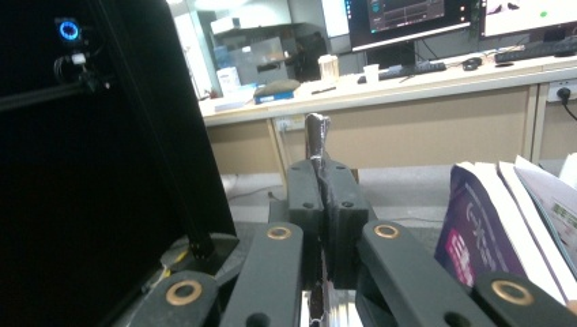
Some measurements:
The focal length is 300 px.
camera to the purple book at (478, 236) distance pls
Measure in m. 0.20
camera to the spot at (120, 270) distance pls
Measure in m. 1.31
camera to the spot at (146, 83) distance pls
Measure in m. 1.29
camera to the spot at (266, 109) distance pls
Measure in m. 1.53
